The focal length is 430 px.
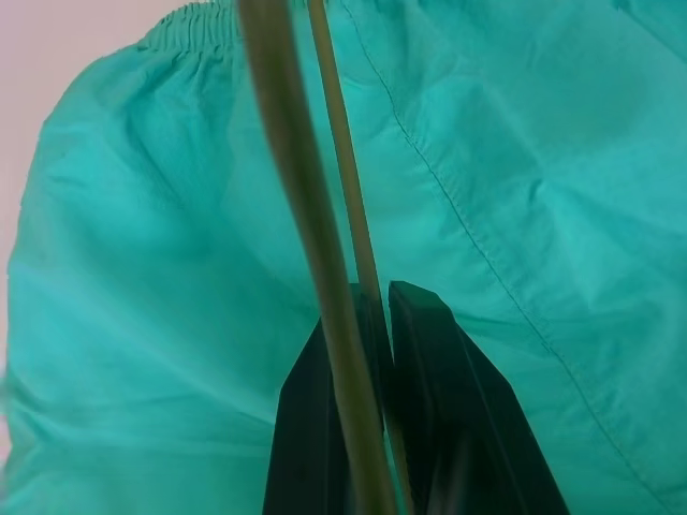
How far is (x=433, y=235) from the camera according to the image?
0.134m

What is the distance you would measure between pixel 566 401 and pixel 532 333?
0.073ft

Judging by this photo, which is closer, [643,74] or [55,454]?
[643,74]

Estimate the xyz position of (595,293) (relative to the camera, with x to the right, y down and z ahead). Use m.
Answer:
(0.076, 0.011, 0.127)

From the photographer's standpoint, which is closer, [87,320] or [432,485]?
[432,485]

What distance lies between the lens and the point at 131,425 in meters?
0.148

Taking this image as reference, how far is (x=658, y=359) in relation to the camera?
12.3 cm

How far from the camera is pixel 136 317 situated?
14.2cm

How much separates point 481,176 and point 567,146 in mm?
26

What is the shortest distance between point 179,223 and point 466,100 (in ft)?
0.345

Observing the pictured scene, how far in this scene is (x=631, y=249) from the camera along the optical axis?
0.125 metres

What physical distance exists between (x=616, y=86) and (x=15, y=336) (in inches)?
8.74

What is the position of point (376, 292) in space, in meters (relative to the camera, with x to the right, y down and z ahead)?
(0.007, 0.008, 0.095)

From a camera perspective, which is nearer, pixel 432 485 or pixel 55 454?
pixel 432 485

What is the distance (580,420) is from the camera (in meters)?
0.125

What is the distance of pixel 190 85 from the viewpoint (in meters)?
0.156

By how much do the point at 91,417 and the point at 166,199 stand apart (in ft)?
0.280

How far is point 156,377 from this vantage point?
0.474 feet

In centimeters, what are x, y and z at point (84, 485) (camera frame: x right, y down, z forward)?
(-9.5, 8.2, 15.0)

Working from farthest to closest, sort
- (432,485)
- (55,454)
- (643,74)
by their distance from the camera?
1. (55,454)
2. (643,74)
3. (432,485)

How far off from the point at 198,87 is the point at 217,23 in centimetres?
3.0

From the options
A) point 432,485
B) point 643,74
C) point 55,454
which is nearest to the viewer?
point 432,485

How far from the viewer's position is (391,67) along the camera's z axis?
0.465 feet
